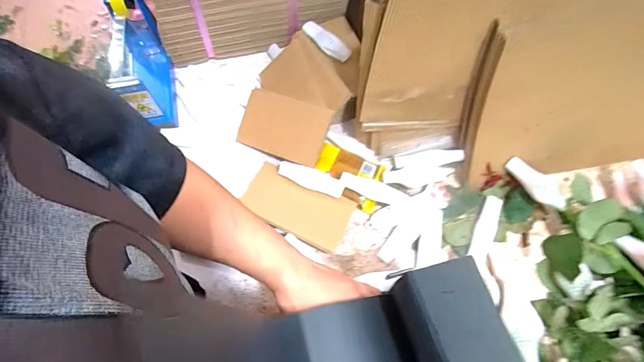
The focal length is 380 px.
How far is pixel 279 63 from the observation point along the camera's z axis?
56.9cm

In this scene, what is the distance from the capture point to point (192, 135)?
57.5 centimetres

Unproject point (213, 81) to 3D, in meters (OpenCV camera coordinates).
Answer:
(-0.179, -0.164, 0.612)

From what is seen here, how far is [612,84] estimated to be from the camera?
45.4cm

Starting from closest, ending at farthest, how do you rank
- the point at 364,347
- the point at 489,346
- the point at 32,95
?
the point at 32,95 → the point at 489,346 → the point at 364,347

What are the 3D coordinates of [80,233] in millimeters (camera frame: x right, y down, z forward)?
(-108, 23, 165)

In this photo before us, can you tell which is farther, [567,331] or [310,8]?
[310,8]

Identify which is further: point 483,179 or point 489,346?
point 483,179

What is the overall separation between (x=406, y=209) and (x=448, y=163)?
0.095m

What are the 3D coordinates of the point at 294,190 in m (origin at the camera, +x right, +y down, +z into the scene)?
(-0.037, 0.013, 0.513)

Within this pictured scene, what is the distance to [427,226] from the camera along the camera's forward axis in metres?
0.500

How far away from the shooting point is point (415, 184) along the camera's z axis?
527mm

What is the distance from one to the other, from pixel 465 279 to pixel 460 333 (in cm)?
4.1

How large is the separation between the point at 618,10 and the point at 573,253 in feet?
0.856

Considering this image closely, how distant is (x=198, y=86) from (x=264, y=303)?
16.14 inches

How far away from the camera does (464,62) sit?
436 mm

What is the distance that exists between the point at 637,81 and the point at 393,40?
11.74 inches

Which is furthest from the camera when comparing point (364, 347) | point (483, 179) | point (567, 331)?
point (483, 179)

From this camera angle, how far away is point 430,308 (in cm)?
28.1

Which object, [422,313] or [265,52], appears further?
[265,52]

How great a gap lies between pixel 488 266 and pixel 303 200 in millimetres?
244

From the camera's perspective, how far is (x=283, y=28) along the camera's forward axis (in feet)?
1.958

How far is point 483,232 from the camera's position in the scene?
0.497 m
